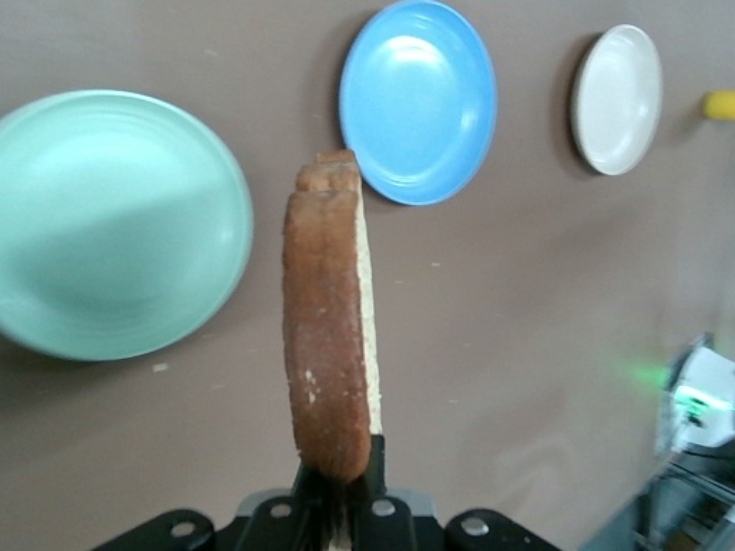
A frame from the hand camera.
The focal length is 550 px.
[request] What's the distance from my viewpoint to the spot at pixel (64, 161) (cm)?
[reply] 39.1 centimeters.
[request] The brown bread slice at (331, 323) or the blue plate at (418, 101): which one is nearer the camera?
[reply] The brown bread slice.
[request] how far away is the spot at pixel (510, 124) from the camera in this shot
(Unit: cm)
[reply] 66.1 centimeters.
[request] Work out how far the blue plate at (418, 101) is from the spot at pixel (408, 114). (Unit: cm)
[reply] 1.9 centimeters.
